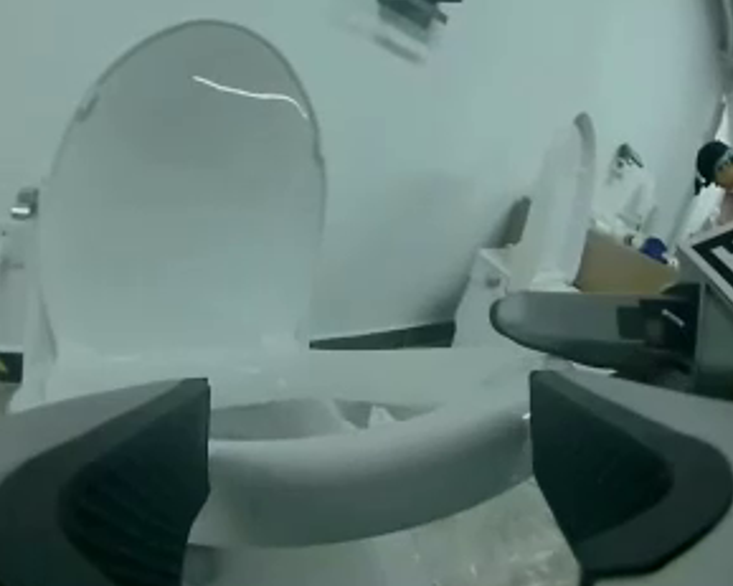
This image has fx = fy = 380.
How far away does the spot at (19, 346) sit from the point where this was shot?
66.8cm
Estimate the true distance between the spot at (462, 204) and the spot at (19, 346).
123.5cm
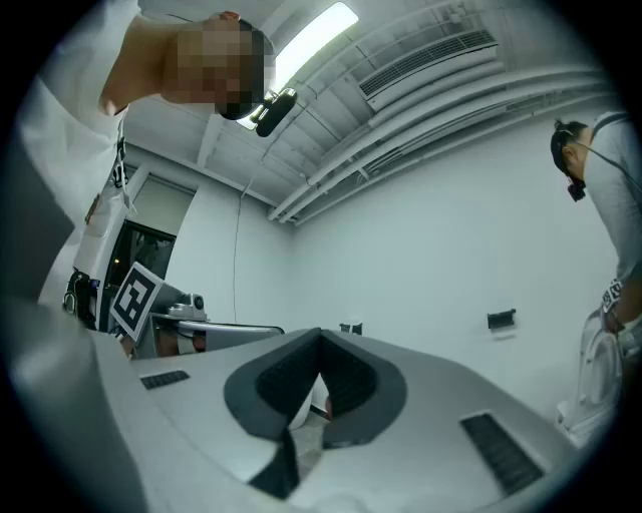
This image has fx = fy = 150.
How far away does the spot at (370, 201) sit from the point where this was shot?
155.4cm
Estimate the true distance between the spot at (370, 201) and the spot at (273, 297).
173.9cm
